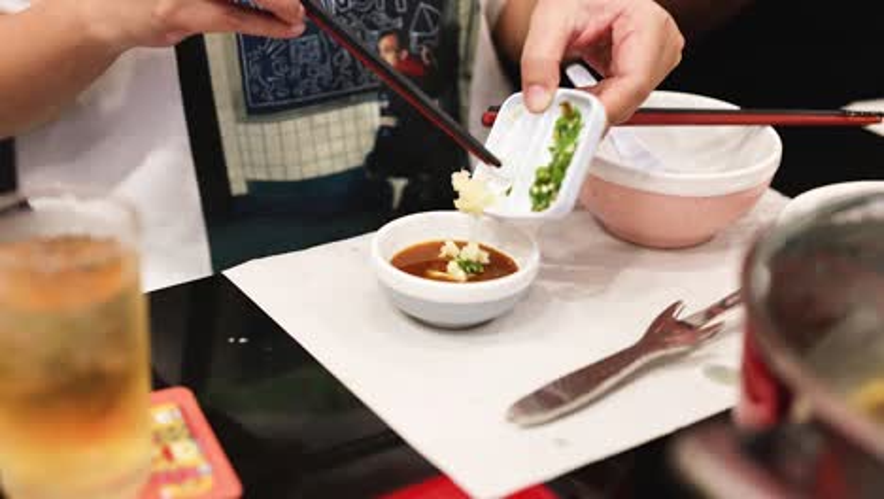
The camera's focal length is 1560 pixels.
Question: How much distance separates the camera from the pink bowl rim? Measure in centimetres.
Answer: It's roughly 92.9 cm from the lens.

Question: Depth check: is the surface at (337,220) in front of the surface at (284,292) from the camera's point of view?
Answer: Nope.

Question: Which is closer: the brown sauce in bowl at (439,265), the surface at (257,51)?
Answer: The brown sauce in bowl at (439,265).

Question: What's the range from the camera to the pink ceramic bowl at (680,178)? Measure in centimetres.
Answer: It's roughly 92.7 cm from the lens.

